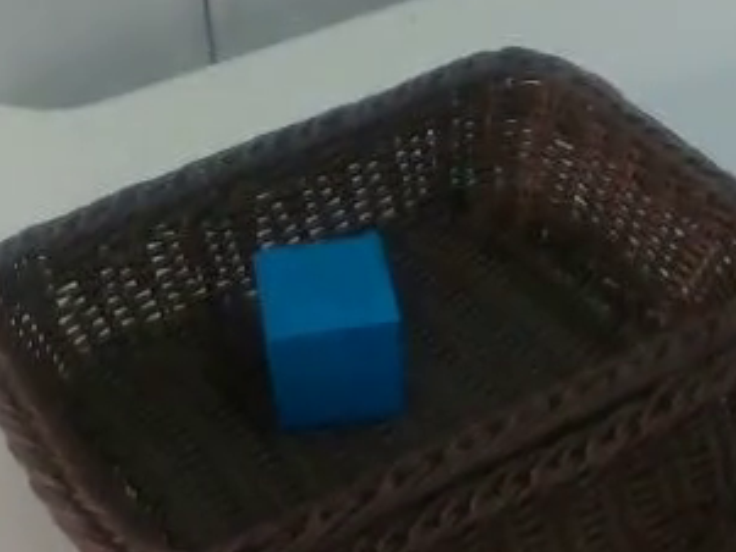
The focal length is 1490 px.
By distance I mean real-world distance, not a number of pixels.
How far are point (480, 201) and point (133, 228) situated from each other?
6.41 inches

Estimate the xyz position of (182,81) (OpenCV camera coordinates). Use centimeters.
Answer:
(-9.5, -10.0, 77.3)

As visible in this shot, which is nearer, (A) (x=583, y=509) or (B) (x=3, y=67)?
(A) (x=583, y=509)

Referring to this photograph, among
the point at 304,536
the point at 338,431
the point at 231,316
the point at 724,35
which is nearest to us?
the point at 304,536

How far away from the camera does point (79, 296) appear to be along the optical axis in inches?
23.29

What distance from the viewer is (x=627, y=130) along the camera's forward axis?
0.625m

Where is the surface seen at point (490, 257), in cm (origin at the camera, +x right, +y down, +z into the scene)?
(5.3, -0.8, 64.7)

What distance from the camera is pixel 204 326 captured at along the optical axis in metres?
0.619

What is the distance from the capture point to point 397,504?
482 millimetres

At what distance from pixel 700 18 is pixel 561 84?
187 millimetres

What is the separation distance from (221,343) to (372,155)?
0.104m

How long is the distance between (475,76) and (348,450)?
0.603ft

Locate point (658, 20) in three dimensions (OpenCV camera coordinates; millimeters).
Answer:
(153, -134, 802)

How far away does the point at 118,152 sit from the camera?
73.2 centimetres

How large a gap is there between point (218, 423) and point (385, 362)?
0.073 metres

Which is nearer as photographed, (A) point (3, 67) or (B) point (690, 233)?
(B) point (690, 233)

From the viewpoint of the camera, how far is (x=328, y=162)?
62.9cm

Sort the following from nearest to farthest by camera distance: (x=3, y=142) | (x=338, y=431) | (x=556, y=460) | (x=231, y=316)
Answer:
1. (x=556, y=460)
2. (x=338, y=431)
3. (x=231, y=316)
4. (x=3, y=142)

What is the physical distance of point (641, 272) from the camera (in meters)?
0.622

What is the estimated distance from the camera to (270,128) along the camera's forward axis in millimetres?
743

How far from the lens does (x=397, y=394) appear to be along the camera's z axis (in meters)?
0.569

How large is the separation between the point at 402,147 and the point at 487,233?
0.176 feet

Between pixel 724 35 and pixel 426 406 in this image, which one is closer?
pixel 426 406
